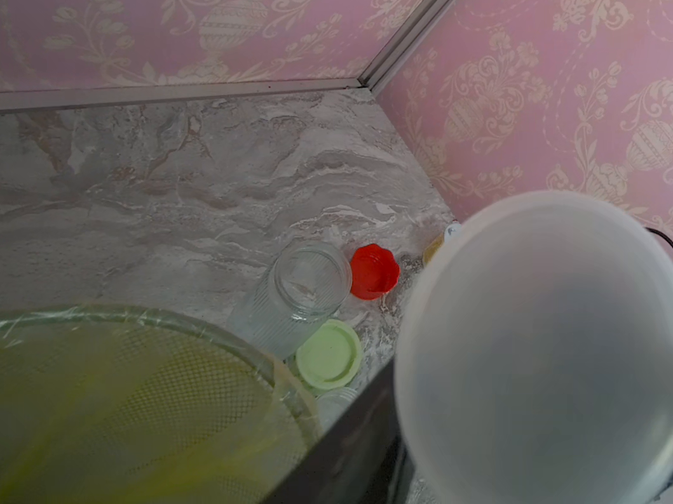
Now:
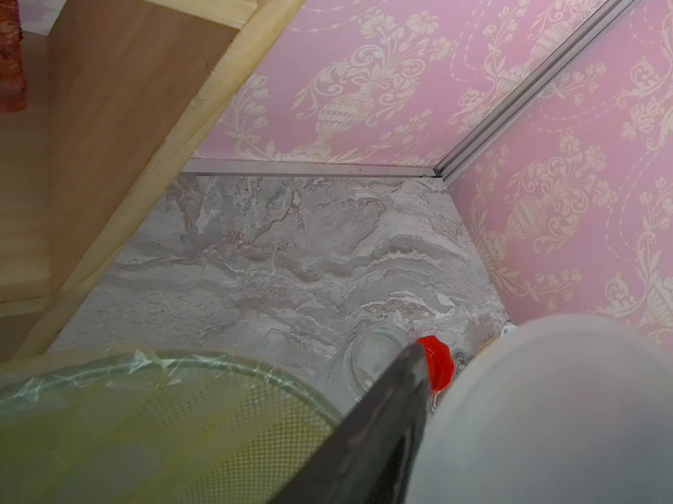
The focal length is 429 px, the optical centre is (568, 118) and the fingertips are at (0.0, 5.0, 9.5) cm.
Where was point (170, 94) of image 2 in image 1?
out of view
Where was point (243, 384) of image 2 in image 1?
[113, 330]
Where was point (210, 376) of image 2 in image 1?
[65, 329]
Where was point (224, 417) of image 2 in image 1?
[104, 363]
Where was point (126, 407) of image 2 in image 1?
out of view
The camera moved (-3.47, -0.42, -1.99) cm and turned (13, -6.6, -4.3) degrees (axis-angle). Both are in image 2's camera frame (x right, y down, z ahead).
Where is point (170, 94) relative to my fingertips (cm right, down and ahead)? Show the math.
Match in image 1: out of view, so can't triangulate
Depth by eye: about 20.3 cm
Right of the camera: about -18.9 cm
Down from the camera: about -1.0 cm
Offset = (right, down, depth) - fingertips = (-18.9, -1.0, 20.3) - (0.0, 5.0, 9.5) = (-18.9, -6.0, 10.8) cm
Would closing now pinch that exact spot? no
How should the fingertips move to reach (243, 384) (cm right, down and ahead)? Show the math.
Match in image 1: (113, 330)
Lens distortion: small
Corrected for the turn = (113, 330) rotated by (-13, 6.6, 4.3) degrees = (139, 397)
Disparity in x = 139 - 243 = -104 px
Pixels from centre = 139 - 568 = -429 px
Depth = (focal length * move right - pixels from centre * move ahead) / disparity = (429 * (-3.47) - (-429) * (-1.99)) / (-104) = (-1488.63 - 853.71) / (-104) = -2342.34 / (-104) = 22.5 cm
Right of the camera: about -17.2 cm
Down from the camera: about 13.1 cm
Offset = (right, down, depth) - fingertips = (-17.2, 13.1, 22.5) - (0.0, 5.0, 9.5) = (-17.2, 8.1, 13.0) cm
Would closing now pinch that exact spot? no
